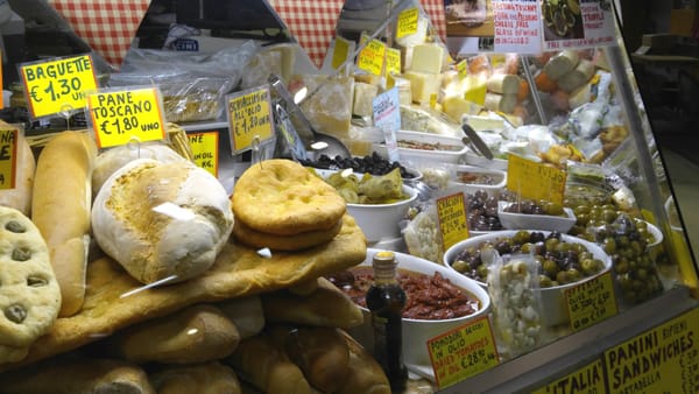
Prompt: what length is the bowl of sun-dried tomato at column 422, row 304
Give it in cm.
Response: 31

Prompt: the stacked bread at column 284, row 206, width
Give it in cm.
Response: 18

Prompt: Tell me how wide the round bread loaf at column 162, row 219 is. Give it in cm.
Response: 21

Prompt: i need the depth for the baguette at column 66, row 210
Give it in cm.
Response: 178

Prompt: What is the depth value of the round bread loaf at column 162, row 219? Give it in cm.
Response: 175

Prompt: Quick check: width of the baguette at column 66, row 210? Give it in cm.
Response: 9

